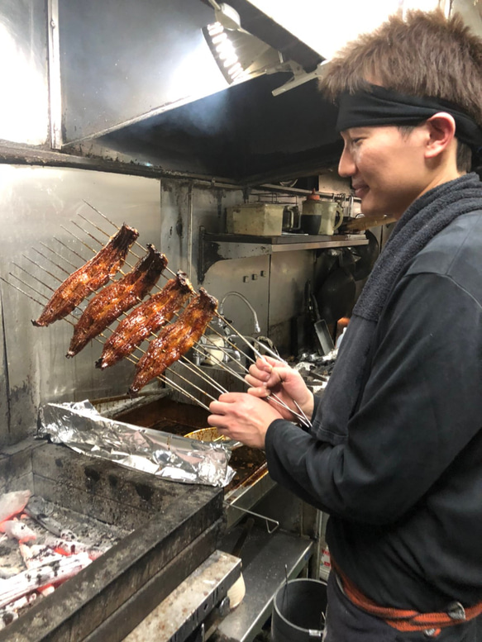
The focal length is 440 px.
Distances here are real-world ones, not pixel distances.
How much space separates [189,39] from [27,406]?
2.34 meters

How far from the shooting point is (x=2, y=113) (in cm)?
217

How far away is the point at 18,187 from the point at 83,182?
0.42m

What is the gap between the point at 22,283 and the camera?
7.80ft

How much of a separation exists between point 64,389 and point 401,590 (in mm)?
2145

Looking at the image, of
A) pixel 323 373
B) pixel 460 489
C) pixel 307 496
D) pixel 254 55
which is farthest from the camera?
pixel 323 373

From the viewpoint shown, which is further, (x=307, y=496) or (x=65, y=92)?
(x=65, y=92)

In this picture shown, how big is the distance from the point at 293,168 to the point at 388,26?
2388 millimetres

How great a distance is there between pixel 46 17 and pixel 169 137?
1034mm

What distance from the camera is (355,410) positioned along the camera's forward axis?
128cm

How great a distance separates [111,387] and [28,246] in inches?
43.6

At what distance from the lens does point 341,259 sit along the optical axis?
6.31 meters

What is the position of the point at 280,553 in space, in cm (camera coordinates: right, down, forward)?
(29, 167, 315)

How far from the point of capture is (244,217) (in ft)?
12.7

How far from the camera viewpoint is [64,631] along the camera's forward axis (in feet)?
4.17

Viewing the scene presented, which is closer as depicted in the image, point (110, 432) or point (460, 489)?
point (460, 489)

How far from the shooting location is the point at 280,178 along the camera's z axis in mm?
3832

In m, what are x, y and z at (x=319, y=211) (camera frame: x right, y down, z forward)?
(0.84, -1.17, 4.70)

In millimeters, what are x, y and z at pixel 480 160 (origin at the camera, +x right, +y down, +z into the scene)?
(737, -493, 1350)

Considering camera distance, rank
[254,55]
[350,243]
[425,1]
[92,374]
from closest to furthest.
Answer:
[254,55]
[425,1]
[92,374]
[350,243]

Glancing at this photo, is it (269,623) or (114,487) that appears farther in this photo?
(269,623)

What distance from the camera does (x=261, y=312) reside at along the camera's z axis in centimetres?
503

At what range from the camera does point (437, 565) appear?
115 cm
